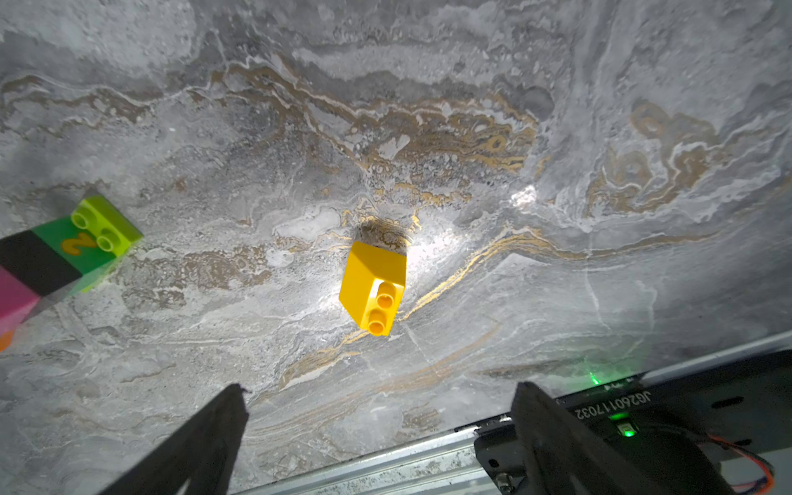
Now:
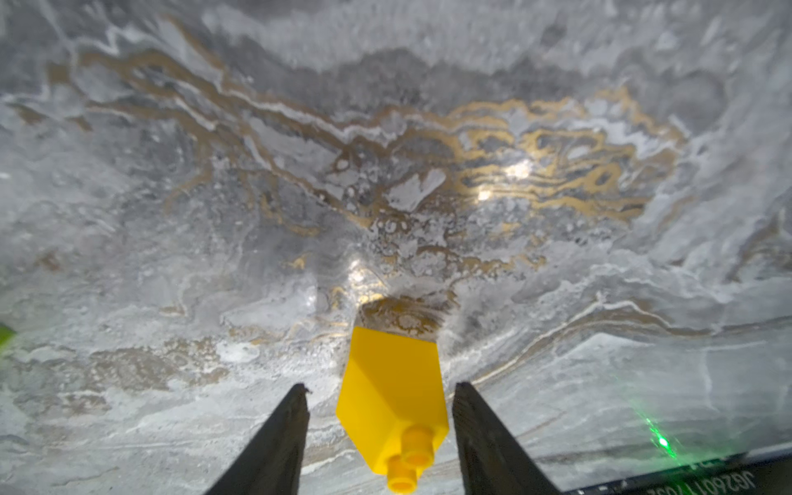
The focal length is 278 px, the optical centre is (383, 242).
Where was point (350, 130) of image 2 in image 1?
[359, 111]
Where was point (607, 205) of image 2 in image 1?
[501, 160]
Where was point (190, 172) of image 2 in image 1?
[272, 131]
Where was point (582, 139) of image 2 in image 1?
[481, 120]
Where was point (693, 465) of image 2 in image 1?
[606, 386]
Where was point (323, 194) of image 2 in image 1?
[342, 147]
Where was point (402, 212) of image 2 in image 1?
[386, 160]
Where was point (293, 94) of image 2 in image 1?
[331, 91]
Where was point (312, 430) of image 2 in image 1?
[322, 332]
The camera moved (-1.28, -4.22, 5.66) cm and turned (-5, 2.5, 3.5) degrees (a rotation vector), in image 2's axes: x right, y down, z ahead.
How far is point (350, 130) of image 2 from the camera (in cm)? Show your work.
Same point in image 1: (359, 111)
Lens distortion: small, but non-square pixels can throw off triangulation
Depth by eye ≈ 6.9 cm
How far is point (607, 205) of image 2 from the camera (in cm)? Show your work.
Same point in image 1: (501, 160)
Lens distortion: small
Without the rotation = (501, 160) rotated by (5, -2.5, -3.5) degrees = (484, 128)
Shift in x = 484 − 607 = -123 px
Pixels from centre = 484 − 383 = 101 px
Depth = (focal length × move right − pixels from centre × move ahead) / shift = (278 × (-1.28) − 101 × 5.66) / (-123) = (-355.84 − 571.66) / (-123) = -927.5 / (-123) = 7.5 cm
